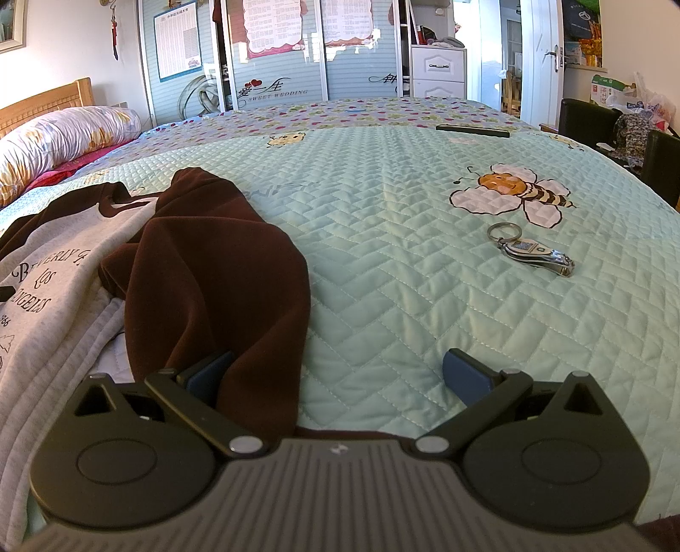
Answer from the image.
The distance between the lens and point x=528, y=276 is 17 cm.
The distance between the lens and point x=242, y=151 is 48 cm.
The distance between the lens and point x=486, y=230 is 22 cm.
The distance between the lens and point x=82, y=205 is 26 cm.
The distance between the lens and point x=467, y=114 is 73 cm.
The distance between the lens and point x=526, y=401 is 8 cm.
